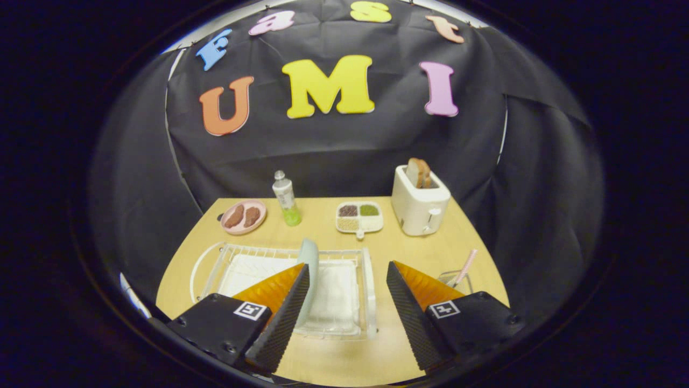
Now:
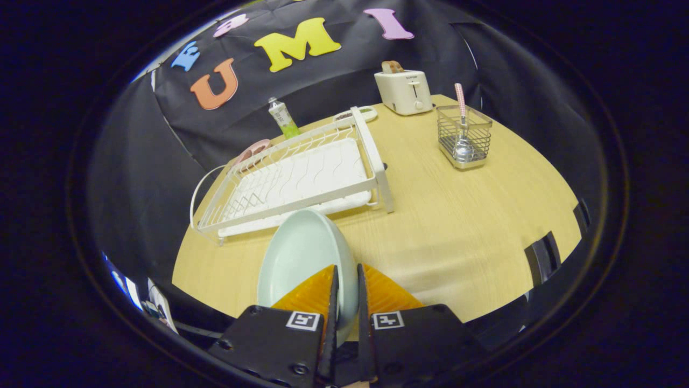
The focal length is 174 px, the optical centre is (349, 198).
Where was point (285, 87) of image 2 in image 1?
[296, 142]
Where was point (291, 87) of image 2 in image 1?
[302, 145]
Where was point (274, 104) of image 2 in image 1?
[281, 184]
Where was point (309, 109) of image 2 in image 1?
[312, 176]
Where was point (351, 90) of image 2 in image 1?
[363, 170]
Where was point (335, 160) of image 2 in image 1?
[329, 283]
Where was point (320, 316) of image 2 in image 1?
on the gripper
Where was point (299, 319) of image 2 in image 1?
on the gripper
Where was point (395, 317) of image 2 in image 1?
on the gripper
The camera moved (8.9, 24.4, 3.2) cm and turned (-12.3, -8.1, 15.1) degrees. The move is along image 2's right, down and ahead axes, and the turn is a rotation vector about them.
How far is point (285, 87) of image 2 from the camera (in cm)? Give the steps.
In image 1: (296, 142)
Lens distortion: too large to triangulate
Depth ≈ 58.7 cm
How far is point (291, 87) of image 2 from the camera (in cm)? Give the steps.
In image 1: (302, 145)
Lens distortion: too large to triangulate
Depth ≈ 59.3 cm
